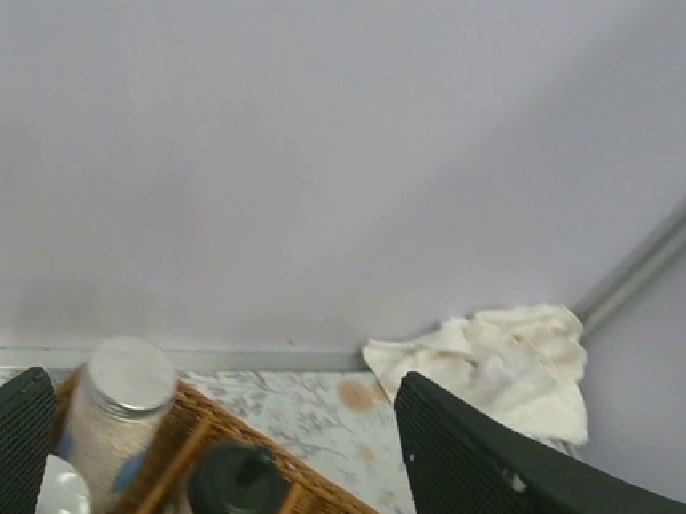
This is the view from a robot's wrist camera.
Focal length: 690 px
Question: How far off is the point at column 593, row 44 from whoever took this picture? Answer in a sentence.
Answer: I'd say 0.565 m.

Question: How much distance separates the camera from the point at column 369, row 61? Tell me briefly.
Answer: Roughly 0.498 m from the viewpoint.

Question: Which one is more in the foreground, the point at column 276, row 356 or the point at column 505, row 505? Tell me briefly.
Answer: Should be the point at column 505, row 505.

